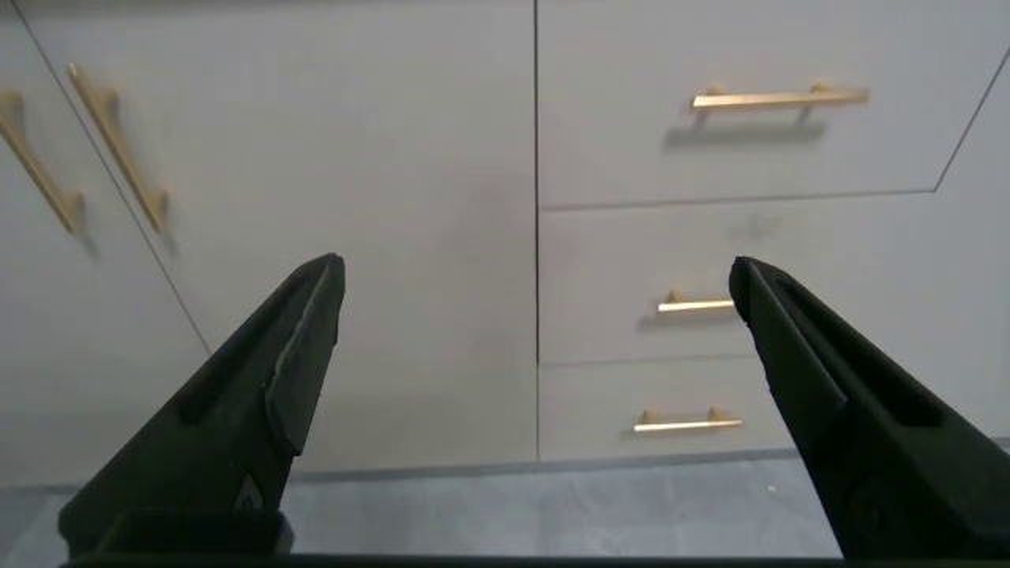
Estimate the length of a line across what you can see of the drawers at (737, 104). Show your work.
True size ≈ 38.0 cm
Endpoints: (540, 104), (977, 104)
Apparent size = 977 - 540 = 437 px
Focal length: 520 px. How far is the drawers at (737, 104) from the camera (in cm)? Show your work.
Depth = focal length · true size / apparent size = 520 · 38.0 / 437 = 45.2 cm
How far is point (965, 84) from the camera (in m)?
0.436
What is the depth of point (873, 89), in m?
0.436
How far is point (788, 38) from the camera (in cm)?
40.6
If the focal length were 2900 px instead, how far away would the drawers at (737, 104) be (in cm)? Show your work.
Depth = focal length · true size / apparent size = 2900 · 38.0 / 437 = 252.2 cm
